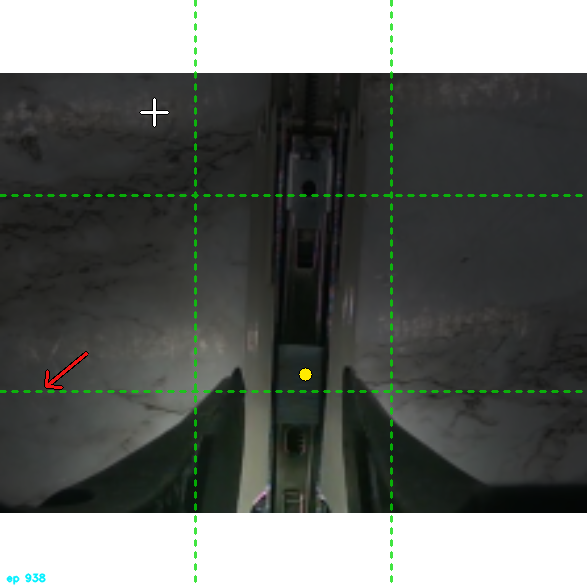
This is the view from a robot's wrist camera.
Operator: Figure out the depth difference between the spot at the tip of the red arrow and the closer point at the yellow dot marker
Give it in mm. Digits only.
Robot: 33
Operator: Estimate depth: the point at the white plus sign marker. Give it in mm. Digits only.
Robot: 165
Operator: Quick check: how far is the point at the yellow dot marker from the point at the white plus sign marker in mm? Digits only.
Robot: 87
